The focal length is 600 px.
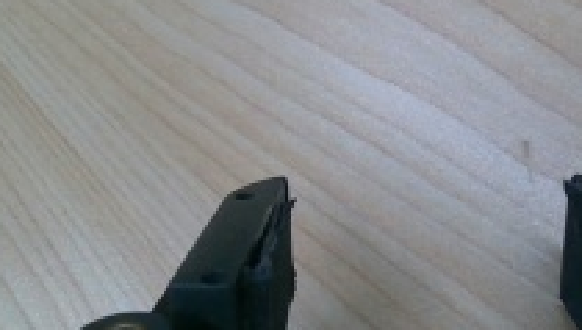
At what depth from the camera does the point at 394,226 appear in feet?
0.398

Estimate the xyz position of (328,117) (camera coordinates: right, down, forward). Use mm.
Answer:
(9, -11, 139)

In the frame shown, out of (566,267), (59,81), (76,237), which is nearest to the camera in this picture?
(566,267)

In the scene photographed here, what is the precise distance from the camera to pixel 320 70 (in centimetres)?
14.6

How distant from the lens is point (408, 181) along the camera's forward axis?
12.5 cm

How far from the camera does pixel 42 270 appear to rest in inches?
5.56

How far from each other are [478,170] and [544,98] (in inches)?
0.89

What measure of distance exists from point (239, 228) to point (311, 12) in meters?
0.089

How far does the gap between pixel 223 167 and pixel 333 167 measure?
2.6 centimetres

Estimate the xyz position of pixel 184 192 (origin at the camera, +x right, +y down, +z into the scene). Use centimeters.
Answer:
(-2.3, 0.6, 14.1)

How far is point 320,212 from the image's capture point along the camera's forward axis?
0.128 m

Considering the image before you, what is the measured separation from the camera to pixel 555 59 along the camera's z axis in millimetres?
128

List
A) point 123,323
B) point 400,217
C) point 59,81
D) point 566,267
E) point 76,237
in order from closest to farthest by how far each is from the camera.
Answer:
1. point 123,323
2. point 566,267
3. point 400,217
4. point 76,237
5. point 59,81

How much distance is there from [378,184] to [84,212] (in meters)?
0.068

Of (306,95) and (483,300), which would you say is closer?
(483,300)

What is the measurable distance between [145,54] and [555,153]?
0.350ft

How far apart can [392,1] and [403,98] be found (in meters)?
0.030

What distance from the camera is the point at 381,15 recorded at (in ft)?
0.487

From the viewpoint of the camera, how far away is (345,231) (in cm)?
12.4

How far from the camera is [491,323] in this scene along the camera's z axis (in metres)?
0.106

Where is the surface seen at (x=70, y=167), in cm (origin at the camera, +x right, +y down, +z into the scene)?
(-5.2, 0.1, 15.4)

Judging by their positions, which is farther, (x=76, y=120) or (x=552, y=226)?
(x=76, y=120)

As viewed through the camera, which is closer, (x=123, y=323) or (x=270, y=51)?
(x=123, y=323)
